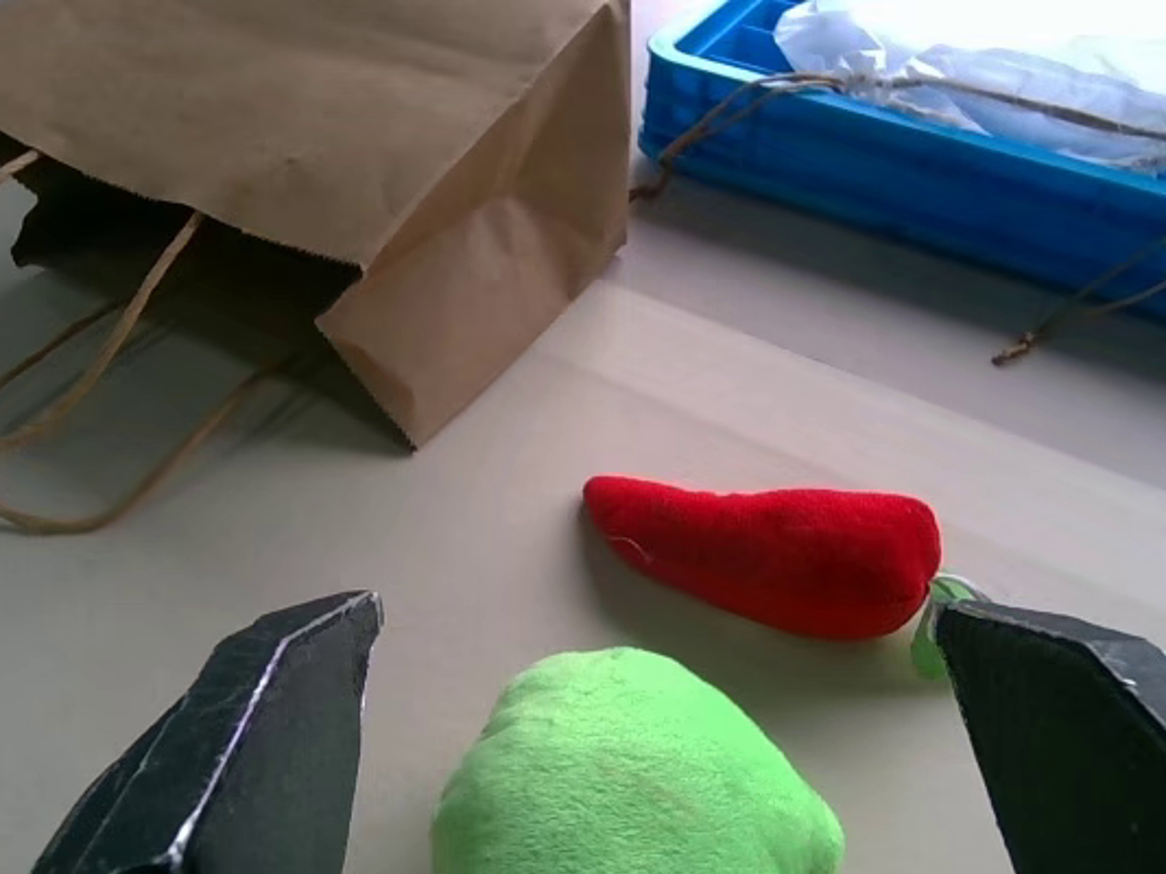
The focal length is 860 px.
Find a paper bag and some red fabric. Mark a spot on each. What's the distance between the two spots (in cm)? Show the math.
Paper bag: pixel (431, 143), depth ≈ 25.8 cm
Red fabric: pixel (813, 562), depth ≈ 21.8 cm
Difference in the image plane ≈ 16.3 cm
Depth difference = 25.8 − 21.8 = 4.0 cm
Straight-line distance = √(difference in the image plane² + depth difference²) = √(16.3² + 4.0²) = 16.8 cm
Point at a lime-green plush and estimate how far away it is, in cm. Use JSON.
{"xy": [629, 840], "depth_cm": 14.4}
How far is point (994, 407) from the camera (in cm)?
30.8
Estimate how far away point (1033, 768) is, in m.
0.08
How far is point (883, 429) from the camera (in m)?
0.30
